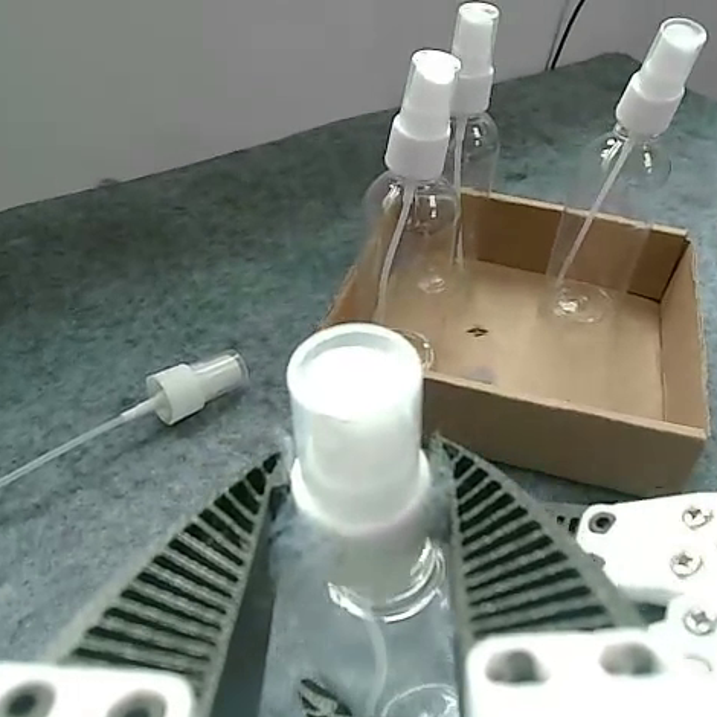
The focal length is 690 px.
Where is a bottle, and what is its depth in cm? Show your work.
Location: (408, 270)
Opposite edges: (365, 208), (458, 208)
Span in the image = 458 − 365 = 93 px
Actual span ≈ 3.9 cm
Distance = focal length × actual span ÷ span in the image = 690 × 3.9 ÷ 93 = 28.9 cm
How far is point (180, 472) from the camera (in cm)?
28.7
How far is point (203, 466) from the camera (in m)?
0.29
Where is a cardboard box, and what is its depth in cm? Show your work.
Location: (554, 380)
Opposite edges: (451, 317), (705, 373)
Span in the image = √((705 − 451)² + (373 − 317)²) = 260 px
Actual span ≈ 12.4 cm
Distance = focal length × actual span ÷ span in the image = 690 × 12.4 ÷ 260 = 32.9 cm
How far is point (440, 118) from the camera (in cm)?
24.9
